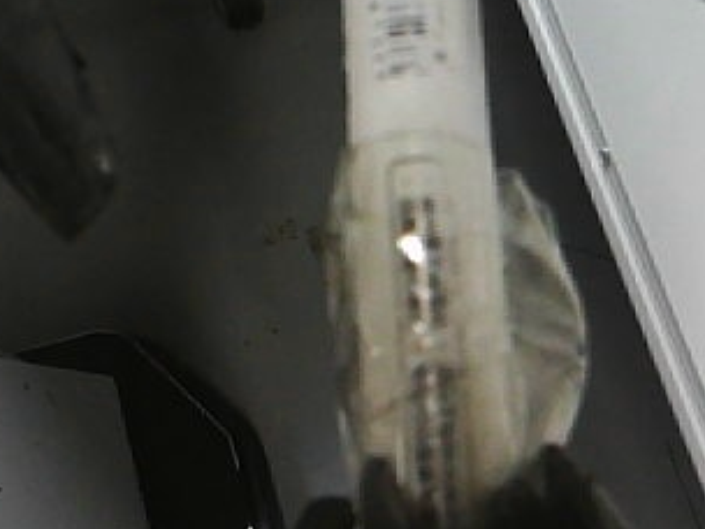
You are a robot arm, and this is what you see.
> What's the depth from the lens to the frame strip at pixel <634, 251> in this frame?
18.2 in
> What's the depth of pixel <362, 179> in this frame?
4.7 in
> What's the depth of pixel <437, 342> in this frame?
4.4 in
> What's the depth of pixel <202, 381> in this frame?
45.8 in
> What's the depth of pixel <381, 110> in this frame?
4.7 in
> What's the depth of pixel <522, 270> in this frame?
5.0 in
